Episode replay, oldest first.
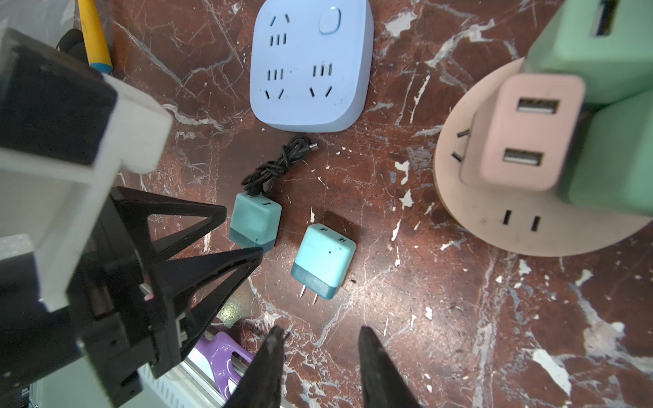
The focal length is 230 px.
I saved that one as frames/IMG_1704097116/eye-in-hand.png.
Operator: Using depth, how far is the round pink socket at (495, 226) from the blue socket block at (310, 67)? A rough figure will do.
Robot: 158 millimetres
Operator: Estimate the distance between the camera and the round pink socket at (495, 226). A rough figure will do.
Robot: 131 millimetres
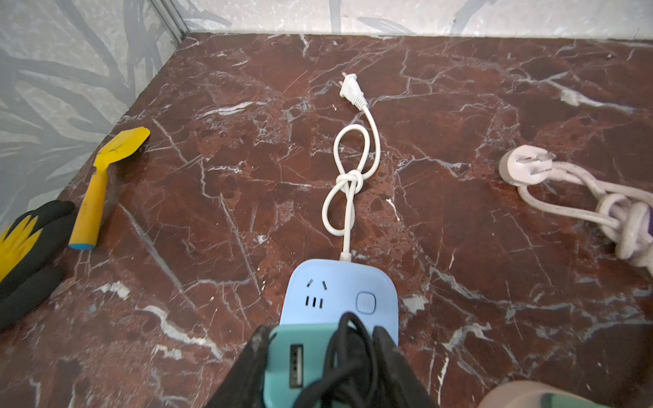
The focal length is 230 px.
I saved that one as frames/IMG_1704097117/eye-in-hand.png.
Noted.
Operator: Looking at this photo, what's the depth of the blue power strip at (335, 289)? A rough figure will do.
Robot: 203 millimetres
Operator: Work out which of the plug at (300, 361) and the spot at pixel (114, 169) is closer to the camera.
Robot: the plug at (300, 361)
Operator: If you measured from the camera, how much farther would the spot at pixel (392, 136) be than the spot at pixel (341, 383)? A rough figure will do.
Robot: 217 millimetres
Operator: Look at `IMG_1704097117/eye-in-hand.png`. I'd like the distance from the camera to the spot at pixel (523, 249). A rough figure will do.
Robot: 213 millimetres
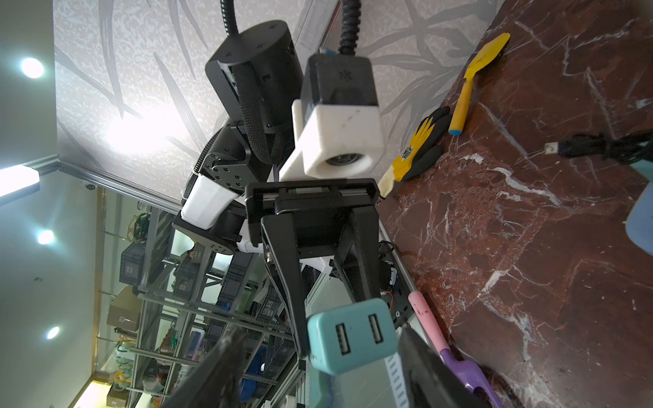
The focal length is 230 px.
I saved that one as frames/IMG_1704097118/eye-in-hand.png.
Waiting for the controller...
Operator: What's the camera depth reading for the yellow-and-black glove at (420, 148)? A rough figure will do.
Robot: 544 millimetres
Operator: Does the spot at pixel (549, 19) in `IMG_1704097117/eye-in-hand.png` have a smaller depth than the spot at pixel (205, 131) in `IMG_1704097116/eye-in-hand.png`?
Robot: no
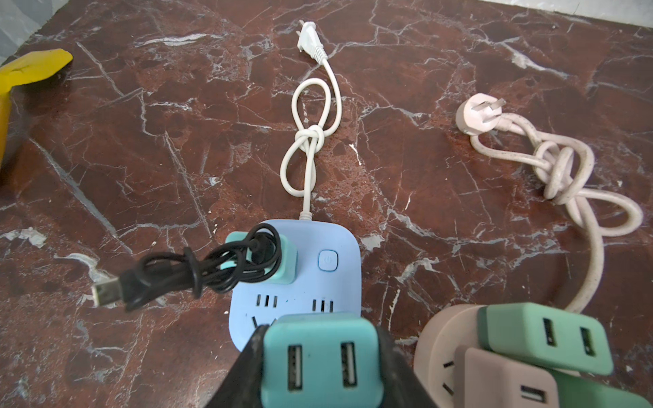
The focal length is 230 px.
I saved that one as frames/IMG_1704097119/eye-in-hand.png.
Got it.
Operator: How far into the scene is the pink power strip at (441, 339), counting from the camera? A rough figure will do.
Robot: 162 millimetres
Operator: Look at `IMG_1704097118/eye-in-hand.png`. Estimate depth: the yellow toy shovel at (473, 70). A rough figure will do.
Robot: 469 millimetres
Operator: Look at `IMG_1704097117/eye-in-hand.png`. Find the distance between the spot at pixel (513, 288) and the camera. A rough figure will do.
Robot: 203 millimetres
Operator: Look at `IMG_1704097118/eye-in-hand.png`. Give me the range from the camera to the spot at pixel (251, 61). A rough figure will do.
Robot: 157 millimetres
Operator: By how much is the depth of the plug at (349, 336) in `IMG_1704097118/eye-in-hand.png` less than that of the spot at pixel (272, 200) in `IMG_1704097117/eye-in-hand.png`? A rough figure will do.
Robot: 179 millimetres
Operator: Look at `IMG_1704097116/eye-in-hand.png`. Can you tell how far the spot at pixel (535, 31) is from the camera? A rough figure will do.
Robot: 141 millimetres
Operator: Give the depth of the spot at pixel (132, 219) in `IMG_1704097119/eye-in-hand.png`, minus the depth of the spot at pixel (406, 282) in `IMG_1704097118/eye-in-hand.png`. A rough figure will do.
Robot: -227 millimetres
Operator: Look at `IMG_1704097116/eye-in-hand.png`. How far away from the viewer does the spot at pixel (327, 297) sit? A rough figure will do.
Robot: 182 millimetres
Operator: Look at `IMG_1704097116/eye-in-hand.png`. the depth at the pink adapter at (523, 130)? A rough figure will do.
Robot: 88 millimetres
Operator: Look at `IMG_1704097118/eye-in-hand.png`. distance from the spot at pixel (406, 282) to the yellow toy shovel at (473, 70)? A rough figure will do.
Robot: 426 millimetres
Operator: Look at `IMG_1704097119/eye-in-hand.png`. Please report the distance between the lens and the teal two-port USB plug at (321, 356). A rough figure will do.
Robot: 77 millimetres
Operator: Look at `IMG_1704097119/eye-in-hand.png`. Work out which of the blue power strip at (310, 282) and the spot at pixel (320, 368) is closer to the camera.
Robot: the spot at pixel (320, 368)
